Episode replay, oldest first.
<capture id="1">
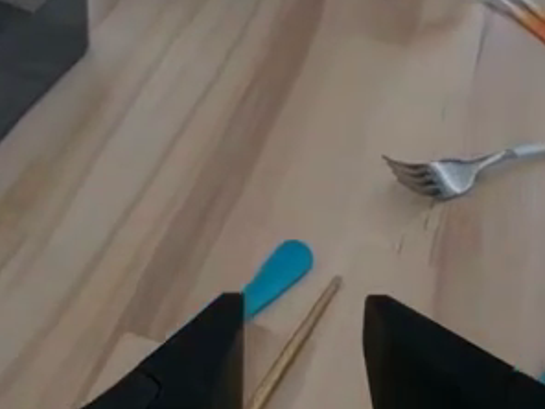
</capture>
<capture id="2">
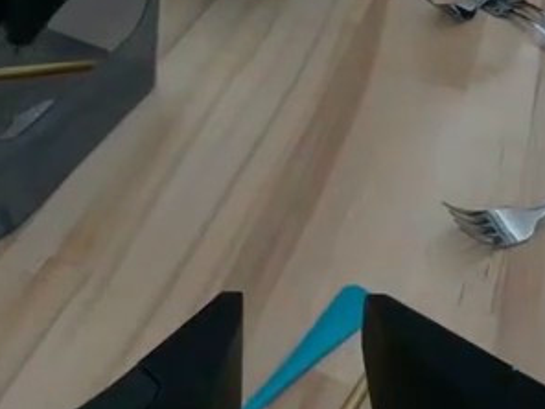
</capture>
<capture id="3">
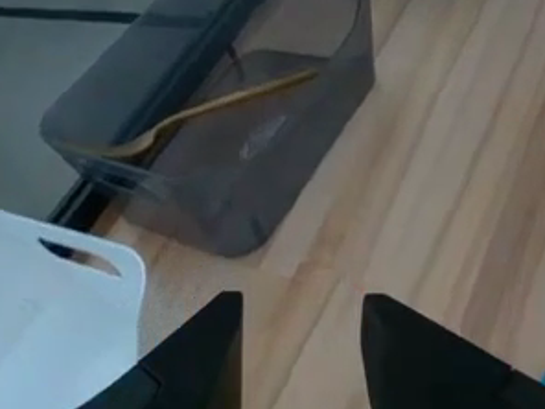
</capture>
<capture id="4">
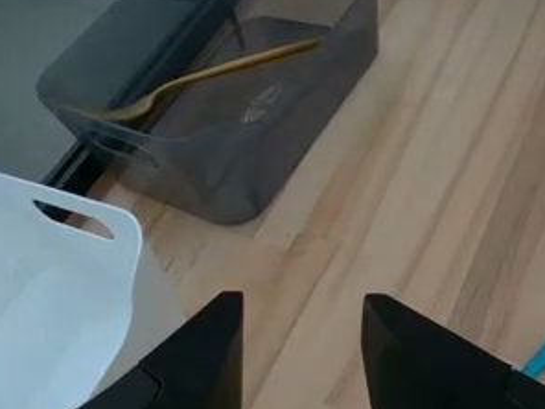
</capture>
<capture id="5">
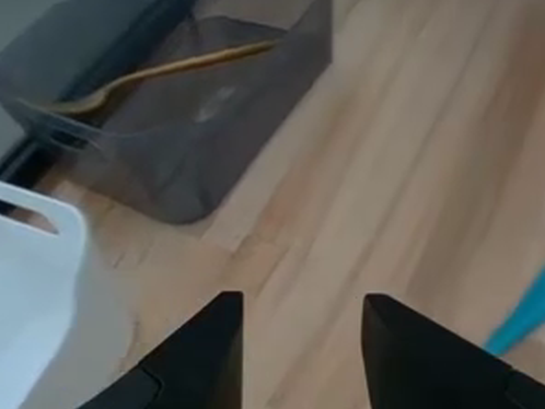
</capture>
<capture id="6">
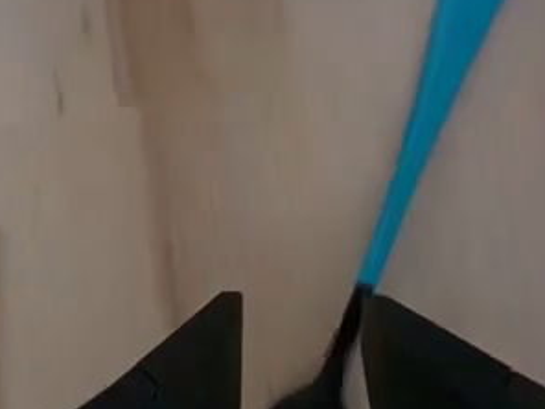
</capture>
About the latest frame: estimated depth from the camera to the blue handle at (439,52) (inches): 6.0
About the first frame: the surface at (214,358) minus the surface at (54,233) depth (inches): -9.1
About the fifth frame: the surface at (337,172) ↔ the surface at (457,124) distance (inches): 3.0
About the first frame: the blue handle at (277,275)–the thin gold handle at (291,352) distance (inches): 1.6
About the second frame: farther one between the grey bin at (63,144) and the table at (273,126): table
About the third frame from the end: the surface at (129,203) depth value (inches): 15.0
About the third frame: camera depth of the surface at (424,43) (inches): 16.7
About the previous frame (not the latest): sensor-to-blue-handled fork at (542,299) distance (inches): 10.8
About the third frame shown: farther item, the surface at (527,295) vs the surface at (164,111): surface at (164,111)
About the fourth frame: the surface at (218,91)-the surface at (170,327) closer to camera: surface at (170,327)
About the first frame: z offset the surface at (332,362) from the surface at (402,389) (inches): 7.6
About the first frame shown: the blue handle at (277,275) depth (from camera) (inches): 11.9
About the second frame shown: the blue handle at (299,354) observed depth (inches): 11.3
